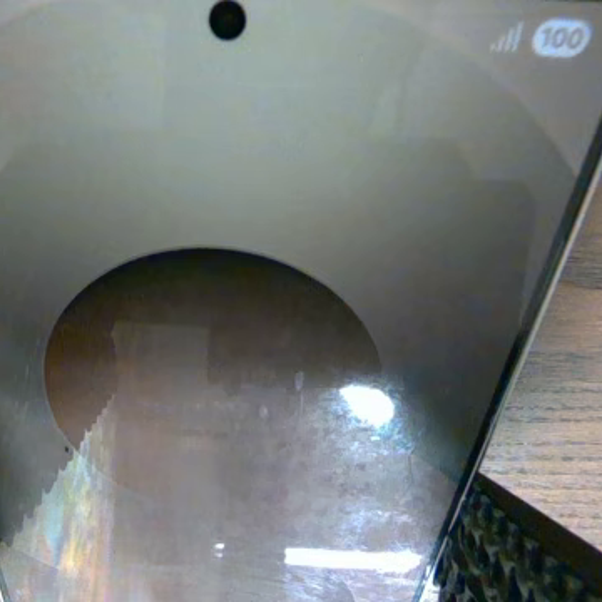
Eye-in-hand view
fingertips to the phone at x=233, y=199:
6 cm
